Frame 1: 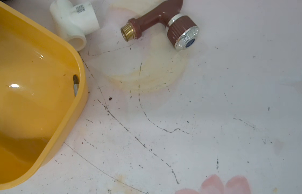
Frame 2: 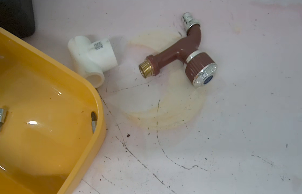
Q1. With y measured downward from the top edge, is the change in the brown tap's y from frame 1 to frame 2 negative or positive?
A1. Positive

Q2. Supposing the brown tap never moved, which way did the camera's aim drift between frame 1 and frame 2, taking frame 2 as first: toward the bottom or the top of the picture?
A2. The bottom

